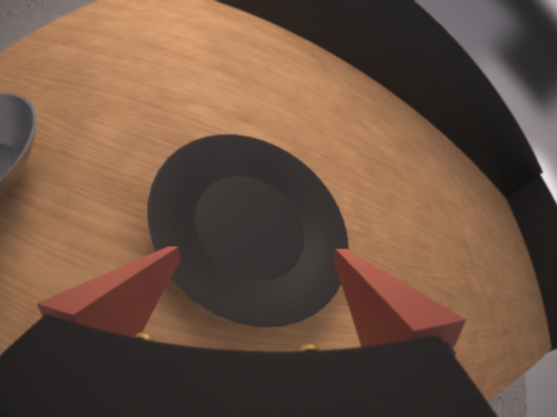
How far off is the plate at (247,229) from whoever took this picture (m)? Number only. 0.226
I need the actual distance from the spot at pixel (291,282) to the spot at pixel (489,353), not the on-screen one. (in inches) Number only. 17.5
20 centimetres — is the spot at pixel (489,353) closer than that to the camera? no
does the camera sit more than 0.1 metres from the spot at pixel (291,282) yes
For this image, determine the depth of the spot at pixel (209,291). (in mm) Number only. 169
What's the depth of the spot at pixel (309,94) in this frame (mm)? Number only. 439
